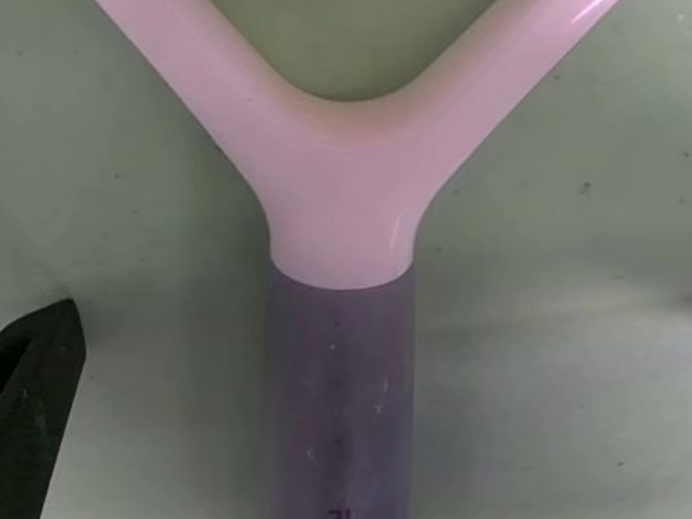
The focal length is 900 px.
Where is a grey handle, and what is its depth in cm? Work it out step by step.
Location: (337, 487)
Edges: (263, 481), (409, 485)
Apparent size = sqrt((409 - 263)^2 + (485 - 481)^2) = 146 px
Real size: about 2.0 cm
Distance from the camera = focal length * real size / apparent size = 900 * 2.0 / 146 = 12.3 cm
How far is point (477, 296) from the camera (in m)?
0.123
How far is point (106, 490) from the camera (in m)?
0.146
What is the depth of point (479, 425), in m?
0.139
